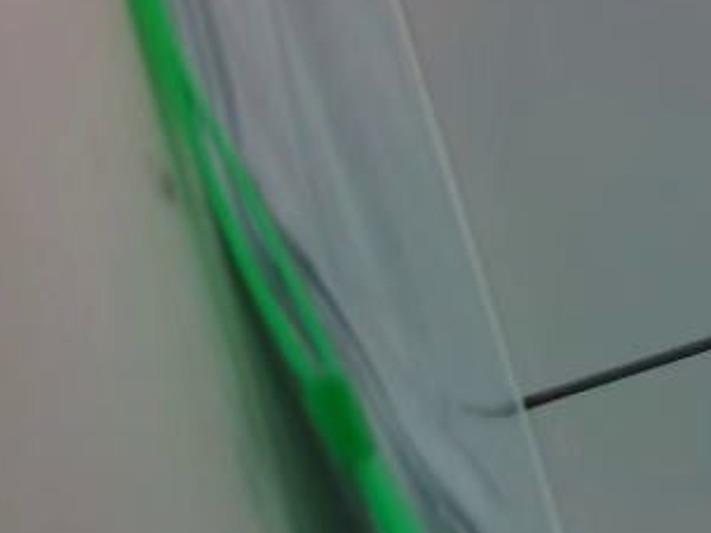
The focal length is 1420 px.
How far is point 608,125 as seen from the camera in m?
0.459

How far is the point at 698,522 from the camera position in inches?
16.92

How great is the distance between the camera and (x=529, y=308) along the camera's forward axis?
0.458 m

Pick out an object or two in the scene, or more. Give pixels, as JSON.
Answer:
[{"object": "zipper", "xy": [231, 196]}]

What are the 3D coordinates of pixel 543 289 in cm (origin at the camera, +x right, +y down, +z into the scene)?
(6.0, 0.7, 45.7)

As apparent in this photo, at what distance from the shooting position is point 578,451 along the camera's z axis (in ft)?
1.457

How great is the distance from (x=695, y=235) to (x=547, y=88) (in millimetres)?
69

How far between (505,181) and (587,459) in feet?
0.311

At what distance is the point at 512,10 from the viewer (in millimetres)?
474

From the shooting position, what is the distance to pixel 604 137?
45.9cm

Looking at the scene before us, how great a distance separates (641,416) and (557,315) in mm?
43

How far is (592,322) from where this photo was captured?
1.479 ft

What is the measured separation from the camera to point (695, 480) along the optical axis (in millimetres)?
432

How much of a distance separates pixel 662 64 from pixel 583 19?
0.100 feet

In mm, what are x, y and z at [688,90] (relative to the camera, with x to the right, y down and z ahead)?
(106, -57, 452)
